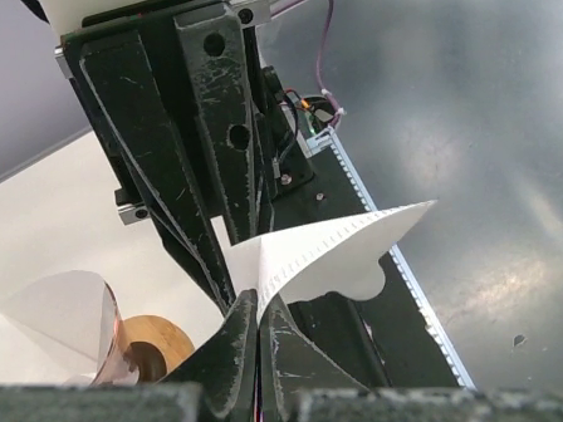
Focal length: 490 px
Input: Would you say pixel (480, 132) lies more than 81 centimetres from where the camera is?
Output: no
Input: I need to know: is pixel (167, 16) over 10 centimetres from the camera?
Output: yes
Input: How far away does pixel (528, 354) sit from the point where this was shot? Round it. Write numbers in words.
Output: forty-five centimetres
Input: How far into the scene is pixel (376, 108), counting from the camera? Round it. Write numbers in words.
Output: sixty-seven centimetres
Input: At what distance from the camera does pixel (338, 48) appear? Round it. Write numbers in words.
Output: seventy-five centimetres
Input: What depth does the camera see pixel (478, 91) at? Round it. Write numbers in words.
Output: sixty-three centimetres
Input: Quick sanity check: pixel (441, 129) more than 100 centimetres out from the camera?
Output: no
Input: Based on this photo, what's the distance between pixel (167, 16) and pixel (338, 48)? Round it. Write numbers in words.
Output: sixty-two centimetres
